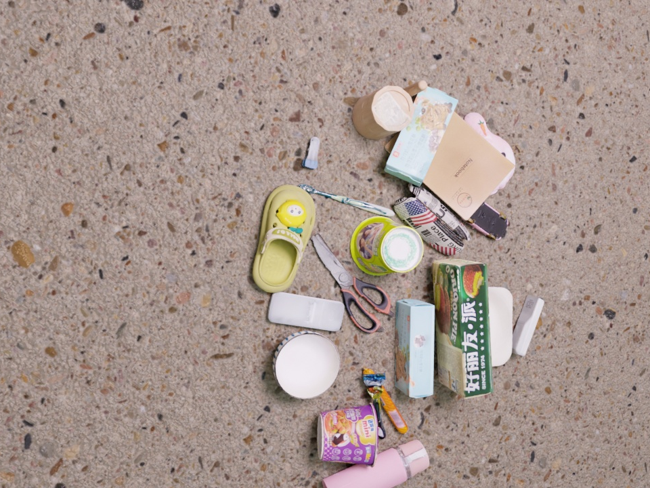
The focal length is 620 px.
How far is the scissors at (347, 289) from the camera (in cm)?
115.0
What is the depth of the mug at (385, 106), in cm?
110.9
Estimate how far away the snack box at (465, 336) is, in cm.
114.2
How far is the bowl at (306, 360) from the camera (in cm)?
109.8
